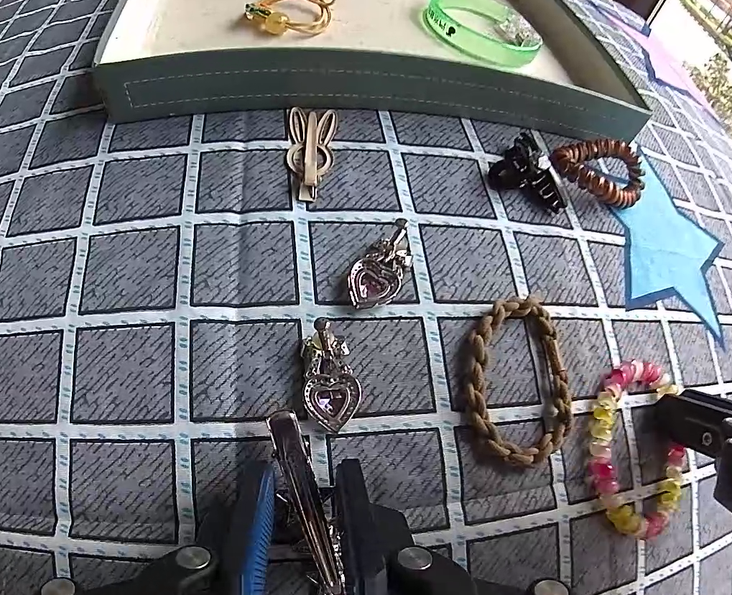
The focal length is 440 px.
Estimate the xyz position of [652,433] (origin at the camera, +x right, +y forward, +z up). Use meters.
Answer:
(0.128, 0.159, -0.053)

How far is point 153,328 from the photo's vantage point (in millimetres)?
138

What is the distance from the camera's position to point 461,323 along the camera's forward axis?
161 millimetres

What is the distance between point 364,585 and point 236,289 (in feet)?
0.364

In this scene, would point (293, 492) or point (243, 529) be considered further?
point (293, 492)

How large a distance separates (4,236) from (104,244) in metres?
0.052

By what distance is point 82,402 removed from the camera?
0.122 metres

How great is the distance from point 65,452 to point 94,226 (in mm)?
88

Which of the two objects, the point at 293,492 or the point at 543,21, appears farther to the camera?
the point at 543,21

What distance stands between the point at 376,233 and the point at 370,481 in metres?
0.091

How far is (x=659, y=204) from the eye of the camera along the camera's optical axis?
0.226 m

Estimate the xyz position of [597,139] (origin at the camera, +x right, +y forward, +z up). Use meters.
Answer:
(0.140, 0.229, 0.098)

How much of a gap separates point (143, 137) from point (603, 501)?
0.247 meters

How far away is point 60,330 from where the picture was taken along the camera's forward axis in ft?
0.428

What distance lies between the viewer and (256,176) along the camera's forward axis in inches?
6.77

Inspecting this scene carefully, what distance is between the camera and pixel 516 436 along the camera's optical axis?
0.481 feet

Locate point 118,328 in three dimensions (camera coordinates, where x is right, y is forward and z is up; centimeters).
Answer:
(-8.5, 13.5, -0.9)

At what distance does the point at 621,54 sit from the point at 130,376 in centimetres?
45.4

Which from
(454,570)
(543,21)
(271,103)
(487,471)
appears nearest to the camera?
(454,570)

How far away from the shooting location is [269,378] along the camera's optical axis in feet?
0.456

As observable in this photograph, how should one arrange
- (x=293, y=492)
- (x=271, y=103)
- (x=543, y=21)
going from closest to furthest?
(x=293, y=492)
(x=271, y=103)
(x=543, y=21)

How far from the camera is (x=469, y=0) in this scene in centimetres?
26.2
